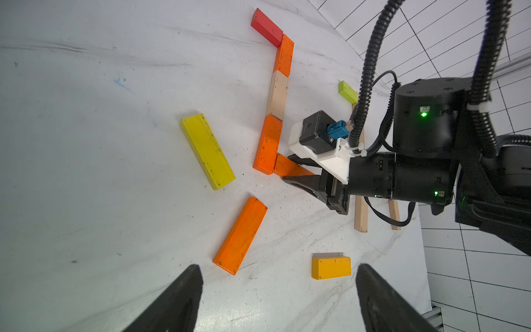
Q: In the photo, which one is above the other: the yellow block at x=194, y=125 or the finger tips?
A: the yellow block at x=194, y=125
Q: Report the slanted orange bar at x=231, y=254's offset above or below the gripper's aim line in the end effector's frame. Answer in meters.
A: 0.10 meters down
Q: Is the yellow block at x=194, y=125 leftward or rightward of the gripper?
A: left
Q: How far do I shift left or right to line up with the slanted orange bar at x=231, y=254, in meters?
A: 0.05 meters to the left
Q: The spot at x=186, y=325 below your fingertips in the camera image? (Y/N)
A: Y
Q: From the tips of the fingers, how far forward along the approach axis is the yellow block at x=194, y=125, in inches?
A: 6 inches
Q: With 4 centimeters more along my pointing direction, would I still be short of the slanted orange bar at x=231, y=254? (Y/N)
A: Y
